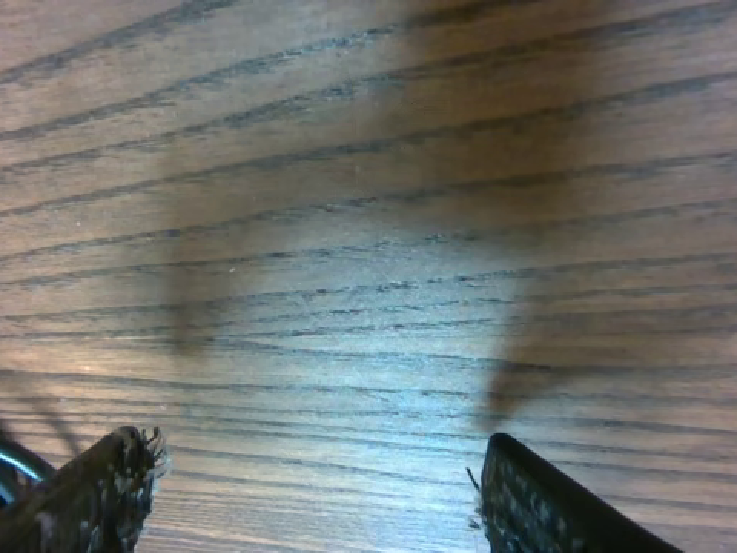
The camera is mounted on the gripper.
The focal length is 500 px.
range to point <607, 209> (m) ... 0.079
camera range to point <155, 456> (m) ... 0.123
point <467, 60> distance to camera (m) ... 0.070
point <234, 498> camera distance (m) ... 0.130
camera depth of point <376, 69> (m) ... 0.071
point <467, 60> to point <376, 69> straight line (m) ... 0.012
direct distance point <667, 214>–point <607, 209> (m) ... 0.008
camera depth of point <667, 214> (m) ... 0.078
